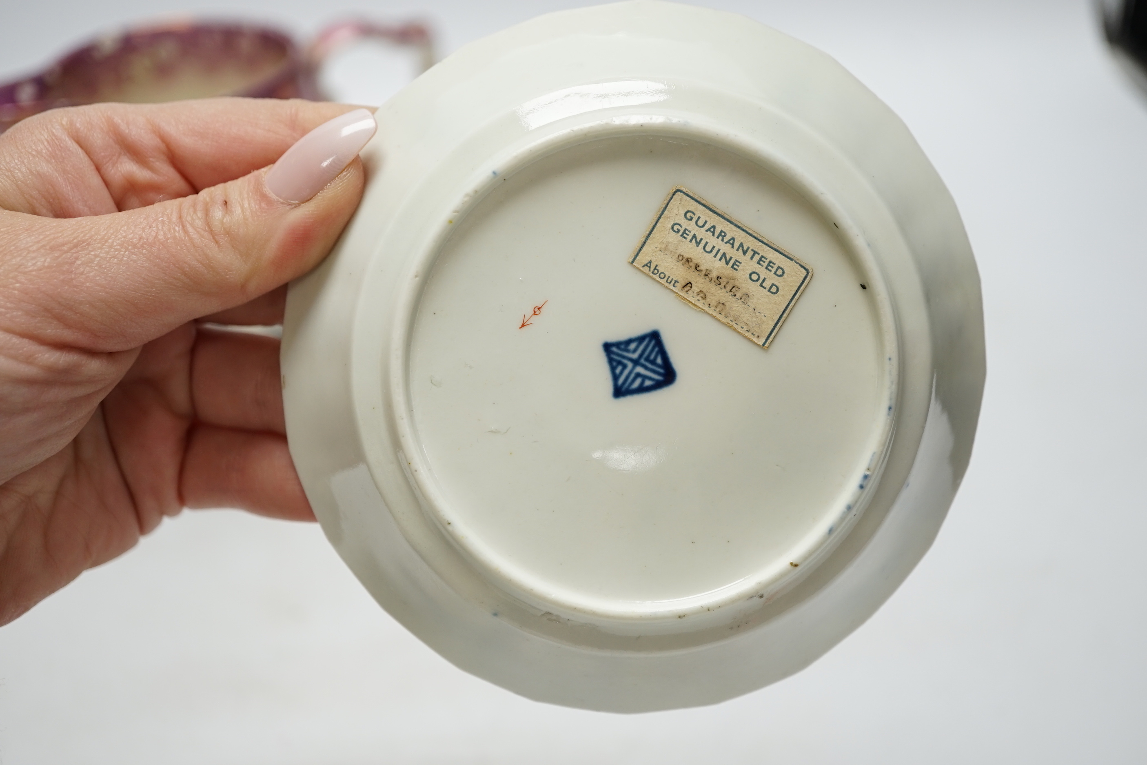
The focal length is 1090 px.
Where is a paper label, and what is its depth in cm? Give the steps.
Position in the image: (722, 267)
Edge pixels: (653, 224), (790, 311)
Size in the image = sqrt((790 - 653)^2 + (311 - 224)^2) = 162 px
Real size ≈ 3.0 cm
Depth = focal length * real size / size in the image = 1090 * 3.0 / 162 = 20.2 cm
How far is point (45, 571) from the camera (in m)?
0.271
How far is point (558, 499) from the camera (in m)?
0.204
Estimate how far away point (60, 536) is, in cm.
27.4
